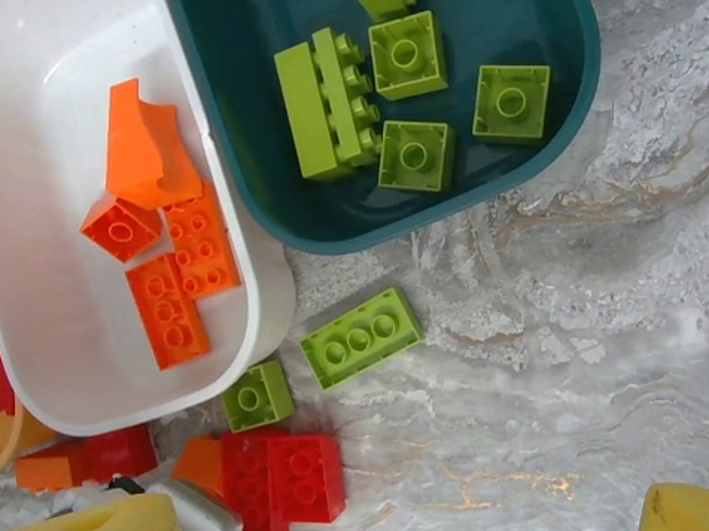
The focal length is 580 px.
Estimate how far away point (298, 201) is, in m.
0.29
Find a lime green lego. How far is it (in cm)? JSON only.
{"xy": [379, 327], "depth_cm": 30.8}
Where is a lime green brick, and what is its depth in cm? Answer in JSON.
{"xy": [405, 45], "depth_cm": 27.8}
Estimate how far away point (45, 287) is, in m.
0.34
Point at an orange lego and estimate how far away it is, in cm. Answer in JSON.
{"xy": [177, 335], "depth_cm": 34.3}
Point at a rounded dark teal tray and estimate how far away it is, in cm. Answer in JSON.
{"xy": [508, 0], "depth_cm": 27.9}
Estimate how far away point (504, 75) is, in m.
0.27
